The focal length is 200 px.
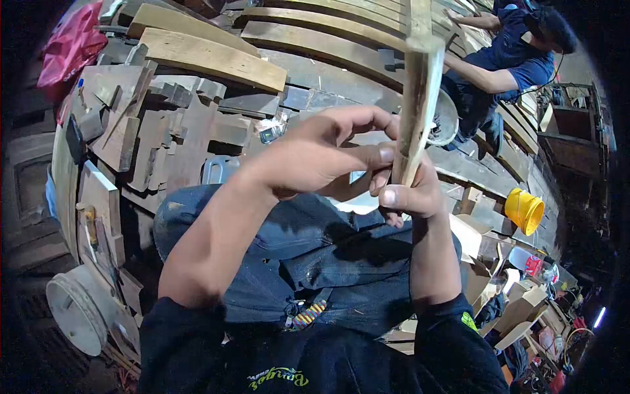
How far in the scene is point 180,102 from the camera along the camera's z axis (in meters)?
0.404

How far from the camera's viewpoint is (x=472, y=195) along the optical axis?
0.907m

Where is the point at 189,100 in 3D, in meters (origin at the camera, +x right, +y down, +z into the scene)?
(-0.346, -0.283, 0.436)

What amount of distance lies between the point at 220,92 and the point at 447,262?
807mm

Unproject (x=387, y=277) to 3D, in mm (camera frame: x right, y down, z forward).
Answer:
(148, 150, 361)

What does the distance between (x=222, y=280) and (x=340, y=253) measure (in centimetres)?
24.4

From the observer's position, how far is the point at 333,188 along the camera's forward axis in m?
0.219

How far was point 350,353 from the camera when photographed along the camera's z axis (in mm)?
366

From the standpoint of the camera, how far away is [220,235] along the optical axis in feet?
0.597

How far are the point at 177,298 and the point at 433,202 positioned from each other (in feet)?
0.995

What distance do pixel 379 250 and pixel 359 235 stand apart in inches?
2.09

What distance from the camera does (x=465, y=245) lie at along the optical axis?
54.4 cm

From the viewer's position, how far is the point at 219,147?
0.719 meters

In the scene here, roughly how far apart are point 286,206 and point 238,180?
17.0cm

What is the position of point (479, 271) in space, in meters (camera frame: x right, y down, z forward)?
(0.583, 0.243, 0.490)

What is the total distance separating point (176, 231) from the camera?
0.220 m

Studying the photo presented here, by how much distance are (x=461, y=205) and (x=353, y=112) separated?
1144 mm

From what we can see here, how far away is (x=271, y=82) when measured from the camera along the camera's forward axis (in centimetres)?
73.1
